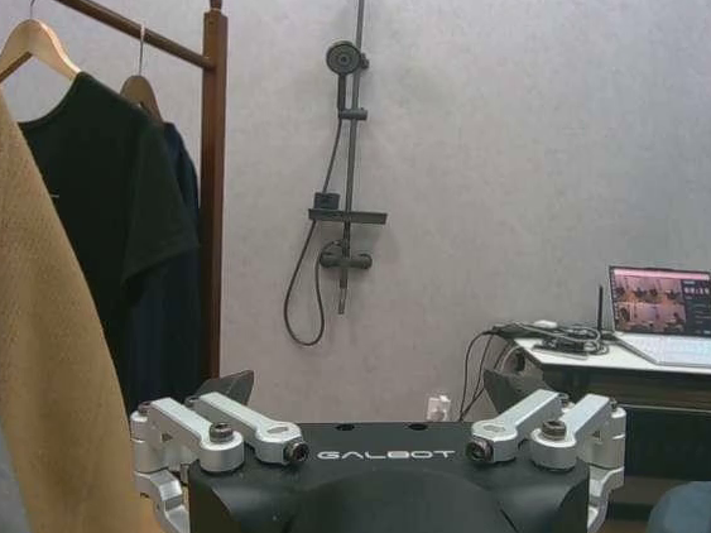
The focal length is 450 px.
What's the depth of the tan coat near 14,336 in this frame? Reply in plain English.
Along the camera's viewing axis, the tan coat near 14,336 is 13.1in out.
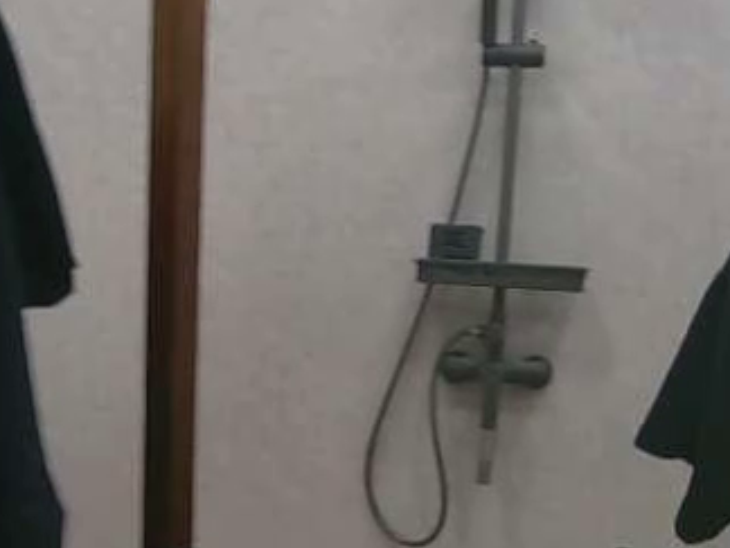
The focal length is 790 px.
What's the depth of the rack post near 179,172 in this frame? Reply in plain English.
Along the camera's viewing axis, the rack post near 179,172 is 27.8in out.
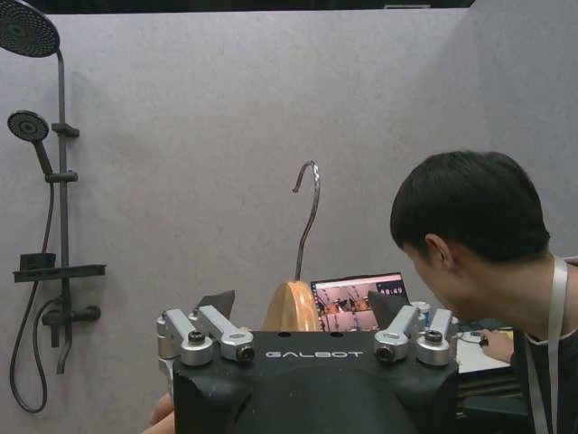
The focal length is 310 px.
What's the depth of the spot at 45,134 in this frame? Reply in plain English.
Along the camera's viewing axis, the spot at 45,134 is 41.6in out.
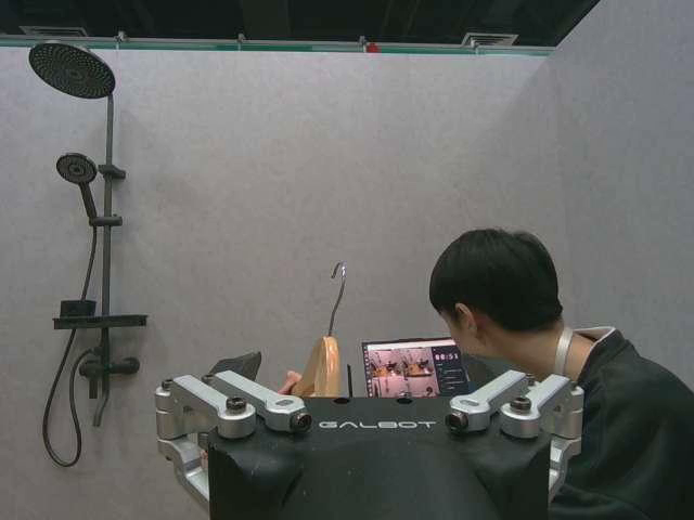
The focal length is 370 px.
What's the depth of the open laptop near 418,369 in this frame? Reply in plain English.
Along the camera's viewing axis, the open laptop near 418,369 is 48.4in out.
